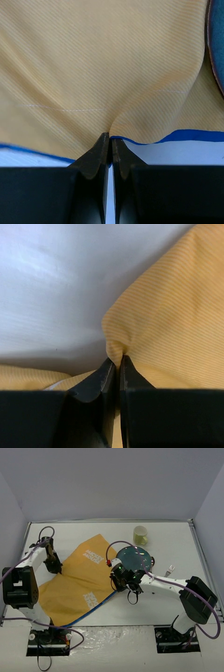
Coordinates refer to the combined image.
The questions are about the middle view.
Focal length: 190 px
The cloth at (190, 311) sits 67 mm from the gripper's fingertips.
